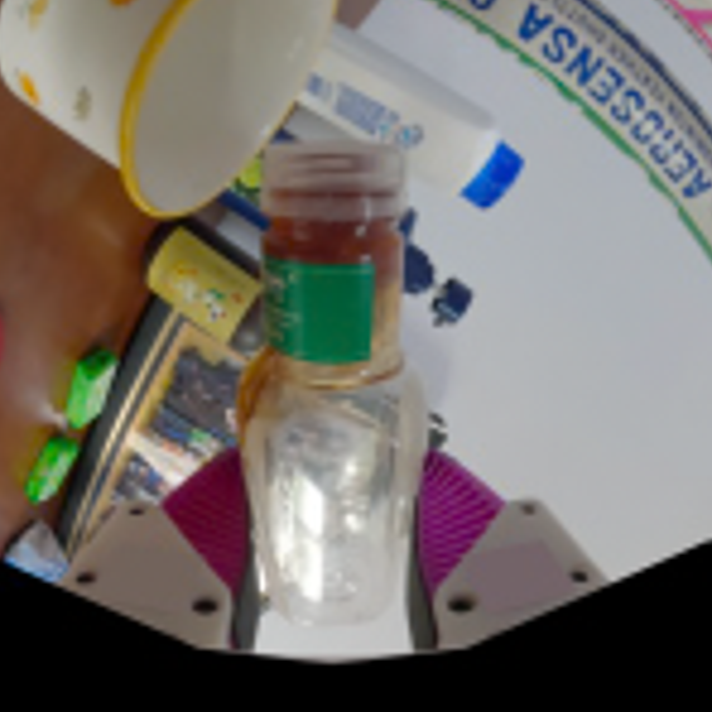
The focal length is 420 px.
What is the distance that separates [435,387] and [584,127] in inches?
14.78

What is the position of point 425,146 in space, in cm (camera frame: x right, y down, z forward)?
(4.5, -12.8, 23.5)

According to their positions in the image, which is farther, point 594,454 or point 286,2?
point 594,454

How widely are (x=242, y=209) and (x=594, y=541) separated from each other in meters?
0.766

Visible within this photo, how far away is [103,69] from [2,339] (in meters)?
0.201

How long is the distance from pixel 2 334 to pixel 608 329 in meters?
0.621

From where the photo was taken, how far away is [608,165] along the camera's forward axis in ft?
1.371

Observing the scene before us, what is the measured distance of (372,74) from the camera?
20.9cm

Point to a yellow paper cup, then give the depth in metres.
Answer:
[156, 45], 0.058 metres

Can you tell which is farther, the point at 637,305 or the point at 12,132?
the point at 637,305

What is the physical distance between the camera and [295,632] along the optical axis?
0.691 m

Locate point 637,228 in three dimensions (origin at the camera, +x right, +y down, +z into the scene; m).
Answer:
(0.375, -0.148, 0.442)

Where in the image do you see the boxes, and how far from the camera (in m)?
(589, 12), 0.132 m

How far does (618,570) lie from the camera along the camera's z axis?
655 millimetres

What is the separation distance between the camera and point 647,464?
561mm

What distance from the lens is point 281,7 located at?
0.091m

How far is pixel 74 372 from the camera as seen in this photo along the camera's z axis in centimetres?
30.6

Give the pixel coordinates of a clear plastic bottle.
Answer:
[329,420]

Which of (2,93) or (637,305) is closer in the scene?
(2,93)

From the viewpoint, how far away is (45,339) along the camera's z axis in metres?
0.235
